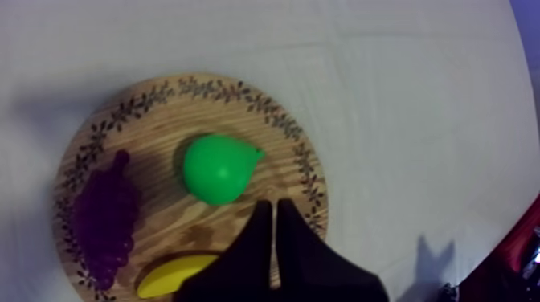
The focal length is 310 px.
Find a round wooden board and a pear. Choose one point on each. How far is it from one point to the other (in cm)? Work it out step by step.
Round wooden board: at (173, 108), depth ≈ 32.7 cm
Pear: at (222, 158), depth ≈ 29.1 cm
Gap across the image ≈ 8.1 cm
Depth gap = 32.7 - 29.1 = 3.6 cm
Distance = √(gap across the image² + depth gap²) = √(8.1² + 3.6²) = 8.9 cm
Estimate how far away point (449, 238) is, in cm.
50.3
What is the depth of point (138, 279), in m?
0.308
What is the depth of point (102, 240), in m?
0.249
